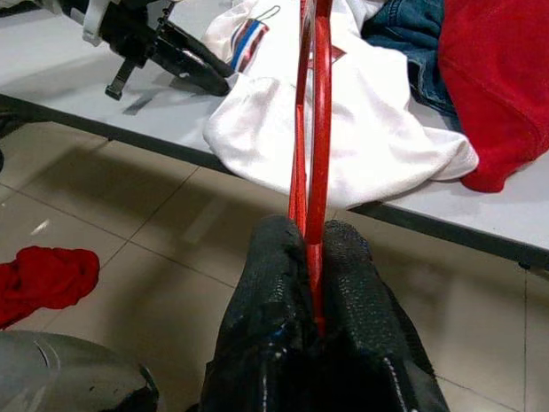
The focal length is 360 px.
<question>Depth difference? the point at (191, 268) vs. the point at (487, 70). (in centimeters) No need to be exact. Return JSON.</question>
<answer>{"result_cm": 76}</answer>
<question>distance camera the point at (12, 80)
(in centimeters) No need to be exact. Return JSON.</question>
<answer>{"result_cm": 38}</answer>
<question>Where along the depth axis is the point at (120, 385), counting from the camera in centimeters? No need to be exact. Return JSON.</question>
<answer>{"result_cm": 46}</answer>
<question>Give the depth of the point at (26, 281) relative to the camera. (in centimeters) No need to be exact. Return JSON.</question>
<answer>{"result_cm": 104}</answer>
<question>How far does the camera sit from the point at (105, 307) in centimeters? No need to be exact. Return JSON.</question>
<answer>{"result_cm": 94}</answer>
